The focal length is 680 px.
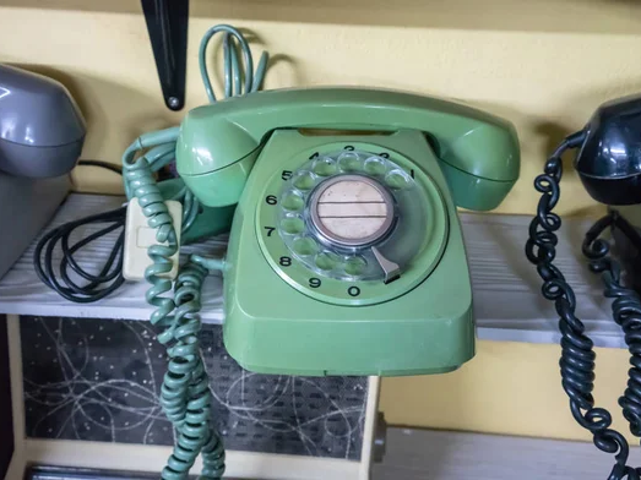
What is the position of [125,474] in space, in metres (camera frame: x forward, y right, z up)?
(0.85, -0.24, -0.29)

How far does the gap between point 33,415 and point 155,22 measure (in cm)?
51

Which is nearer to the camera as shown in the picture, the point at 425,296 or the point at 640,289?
the point at 425,296

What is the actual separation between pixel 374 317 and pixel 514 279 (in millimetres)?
233

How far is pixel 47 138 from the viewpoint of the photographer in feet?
1.95

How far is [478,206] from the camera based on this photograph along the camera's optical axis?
63 cm

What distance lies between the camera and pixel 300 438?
856mm

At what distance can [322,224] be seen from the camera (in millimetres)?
526

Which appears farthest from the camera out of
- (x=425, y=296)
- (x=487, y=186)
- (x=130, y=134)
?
(x=130, y=134)

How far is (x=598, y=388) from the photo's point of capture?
971 millimetres

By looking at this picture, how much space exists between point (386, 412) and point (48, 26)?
2.30 ft

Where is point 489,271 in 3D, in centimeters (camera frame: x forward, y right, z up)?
(68, 17, -3)

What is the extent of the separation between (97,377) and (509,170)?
0.54 metres

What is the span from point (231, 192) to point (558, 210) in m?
0.40

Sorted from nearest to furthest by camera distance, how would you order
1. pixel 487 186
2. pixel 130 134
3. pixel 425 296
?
pixel 425 296, pixel 487 186, pixel 130 134

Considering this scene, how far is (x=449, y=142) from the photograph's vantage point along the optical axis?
593 millimetres

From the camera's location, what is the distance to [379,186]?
21.4 inches

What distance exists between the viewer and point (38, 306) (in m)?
0.62

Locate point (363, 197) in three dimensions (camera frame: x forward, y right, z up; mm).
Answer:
(538, 34, 34)

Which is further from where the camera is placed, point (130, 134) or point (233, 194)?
point (130, 134)

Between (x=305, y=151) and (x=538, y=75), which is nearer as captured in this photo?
(x=305, y=151)

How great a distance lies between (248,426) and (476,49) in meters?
0.52

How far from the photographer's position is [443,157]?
0.60m
